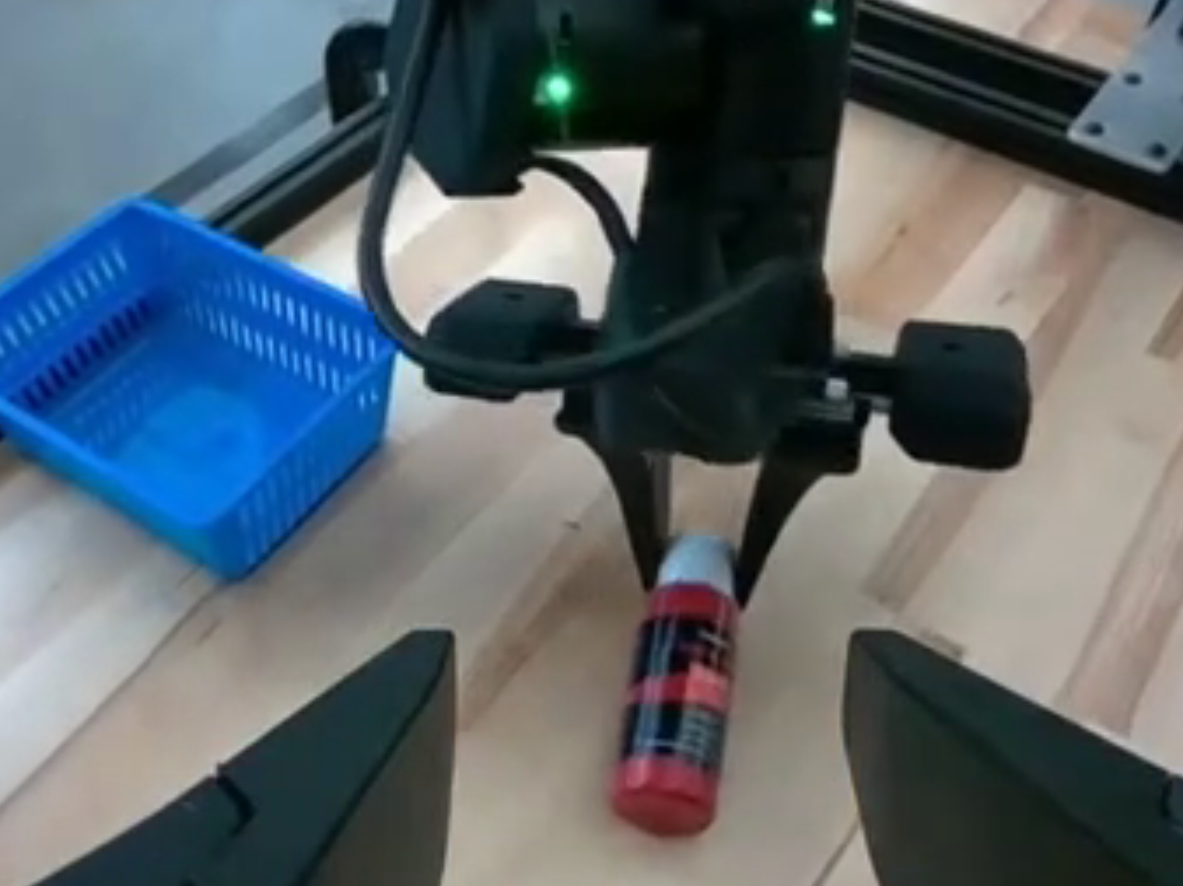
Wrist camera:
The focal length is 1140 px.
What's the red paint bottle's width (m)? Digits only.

0.032

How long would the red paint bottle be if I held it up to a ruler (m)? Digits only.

0.100

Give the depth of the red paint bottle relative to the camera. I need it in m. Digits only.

0.350

